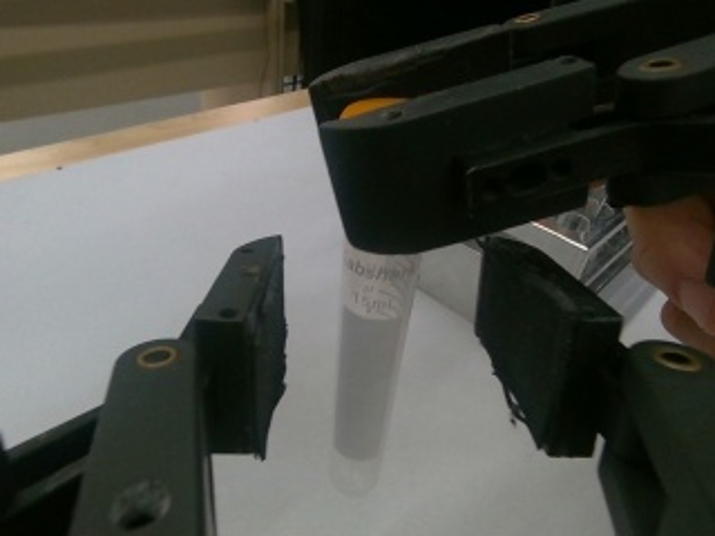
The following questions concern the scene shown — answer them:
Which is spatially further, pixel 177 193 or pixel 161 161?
pixel 161 161

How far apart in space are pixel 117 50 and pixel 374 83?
1597 mm

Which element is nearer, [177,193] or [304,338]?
[304,338]

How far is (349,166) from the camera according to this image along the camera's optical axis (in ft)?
0.240

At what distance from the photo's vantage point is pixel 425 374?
0.811 feet

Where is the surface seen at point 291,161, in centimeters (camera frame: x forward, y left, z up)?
(43.4, 6.0, 9.5)

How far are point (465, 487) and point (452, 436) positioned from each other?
0.080 feet

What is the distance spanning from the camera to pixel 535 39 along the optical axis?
108mm

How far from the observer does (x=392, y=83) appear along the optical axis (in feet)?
0.307

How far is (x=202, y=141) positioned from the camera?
0.450 metres

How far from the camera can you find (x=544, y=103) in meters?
0.072

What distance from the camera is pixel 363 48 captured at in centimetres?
137.2

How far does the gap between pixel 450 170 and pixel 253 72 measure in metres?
1.811

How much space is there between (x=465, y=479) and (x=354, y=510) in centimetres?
4.9

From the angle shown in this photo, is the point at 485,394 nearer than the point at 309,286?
Yes

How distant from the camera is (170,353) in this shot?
7.4 cm

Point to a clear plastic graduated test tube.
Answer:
(372,358)

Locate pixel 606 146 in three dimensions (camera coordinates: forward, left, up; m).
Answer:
(0.072, -0.036, 0.018)
